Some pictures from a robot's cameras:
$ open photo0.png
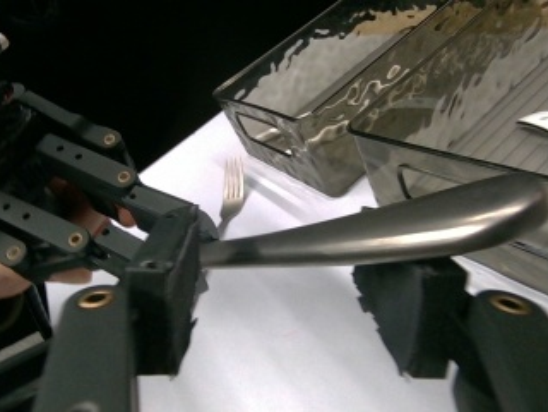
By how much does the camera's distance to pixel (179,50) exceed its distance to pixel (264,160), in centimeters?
65.5
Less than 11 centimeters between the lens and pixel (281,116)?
nope
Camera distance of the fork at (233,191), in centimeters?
36.4
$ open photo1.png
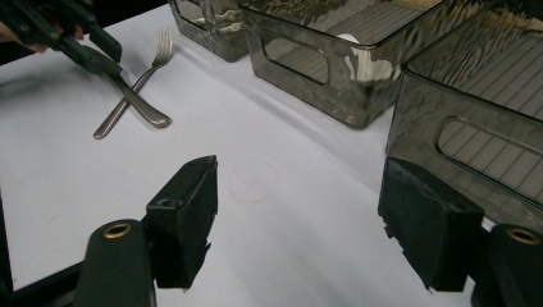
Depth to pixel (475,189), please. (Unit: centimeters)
16.6
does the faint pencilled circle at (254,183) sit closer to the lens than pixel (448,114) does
nope
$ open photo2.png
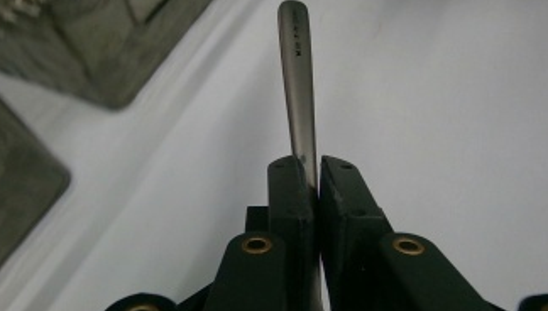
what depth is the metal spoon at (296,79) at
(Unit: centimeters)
12.2
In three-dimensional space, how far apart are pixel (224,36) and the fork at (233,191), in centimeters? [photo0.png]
87.6
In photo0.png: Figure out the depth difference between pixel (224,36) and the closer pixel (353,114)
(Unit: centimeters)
82.0
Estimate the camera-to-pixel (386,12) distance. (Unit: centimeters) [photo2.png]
24.8
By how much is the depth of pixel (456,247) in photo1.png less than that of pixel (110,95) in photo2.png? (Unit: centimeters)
12.9
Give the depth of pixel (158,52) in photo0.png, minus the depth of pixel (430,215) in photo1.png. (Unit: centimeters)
92.3
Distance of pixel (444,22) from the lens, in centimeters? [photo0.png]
28.1
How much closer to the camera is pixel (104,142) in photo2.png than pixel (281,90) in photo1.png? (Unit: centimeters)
9.5
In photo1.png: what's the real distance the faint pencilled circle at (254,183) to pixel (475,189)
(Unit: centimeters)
14.5
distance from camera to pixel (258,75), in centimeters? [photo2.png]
21.9
